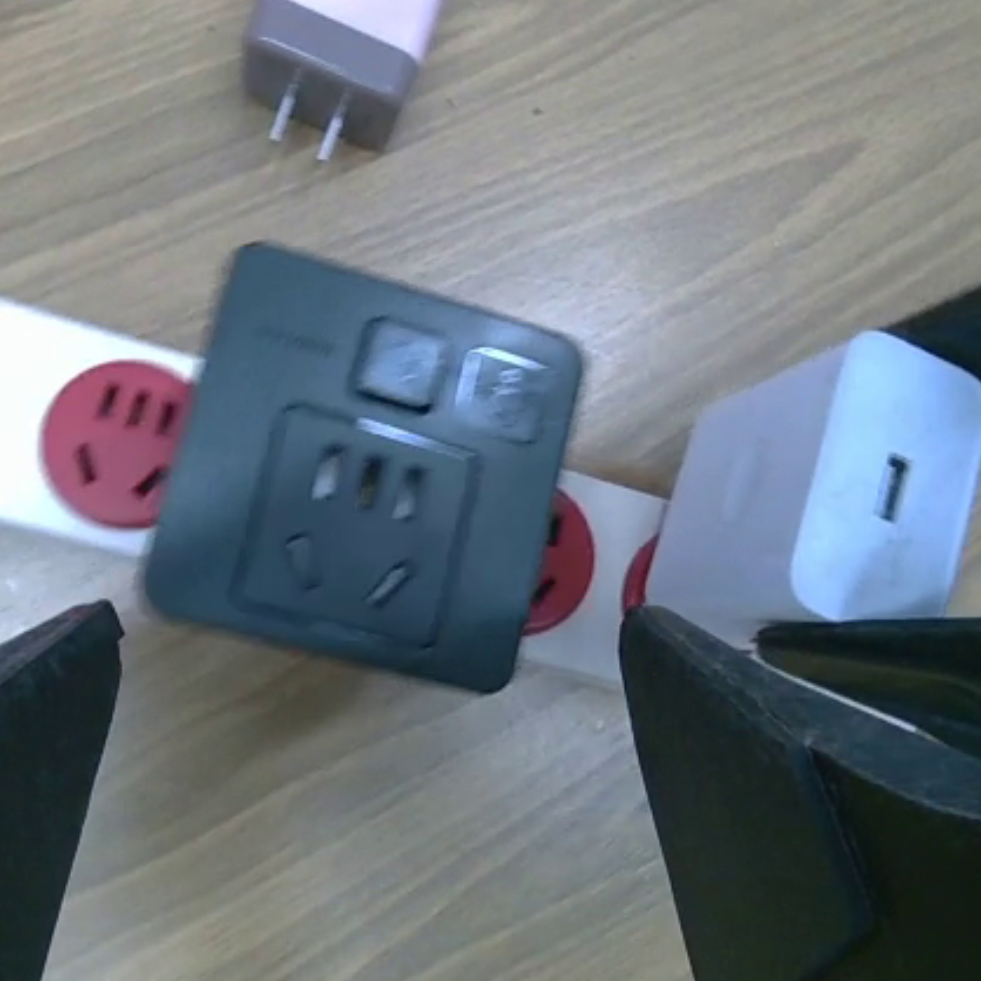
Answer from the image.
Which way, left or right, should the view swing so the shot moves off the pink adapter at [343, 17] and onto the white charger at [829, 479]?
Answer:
right
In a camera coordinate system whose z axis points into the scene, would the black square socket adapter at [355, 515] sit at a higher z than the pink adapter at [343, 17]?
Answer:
no
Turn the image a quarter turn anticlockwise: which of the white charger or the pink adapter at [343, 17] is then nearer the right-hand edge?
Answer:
the white charger
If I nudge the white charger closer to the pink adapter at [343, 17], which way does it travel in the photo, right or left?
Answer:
left
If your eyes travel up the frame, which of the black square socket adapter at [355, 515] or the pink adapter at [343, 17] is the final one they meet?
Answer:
the pink adapter
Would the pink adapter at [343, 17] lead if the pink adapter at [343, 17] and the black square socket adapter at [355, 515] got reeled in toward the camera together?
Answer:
no
